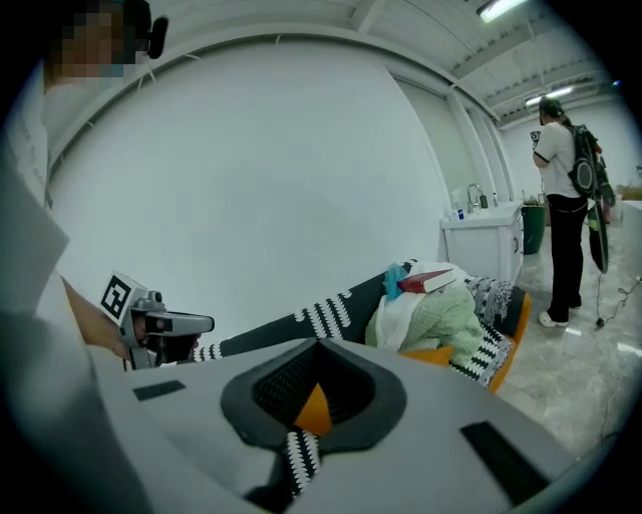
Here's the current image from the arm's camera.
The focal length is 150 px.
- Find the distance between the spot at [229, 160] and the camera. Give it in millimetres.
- Around 619 millimetres.
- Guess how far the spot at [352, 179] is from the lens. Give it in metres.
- 0.790 metres or so.
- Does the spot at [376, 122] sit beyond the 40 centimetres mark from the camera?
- yes
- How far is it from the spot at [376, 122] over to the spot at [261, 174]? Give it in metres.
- approx 0.877 metres
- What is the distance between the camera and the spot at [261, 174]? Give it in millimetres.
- It's roughly 668 millimetres from the lens.
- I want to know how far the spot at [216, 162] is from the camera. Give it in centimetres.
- Around 60.2 centimetres.
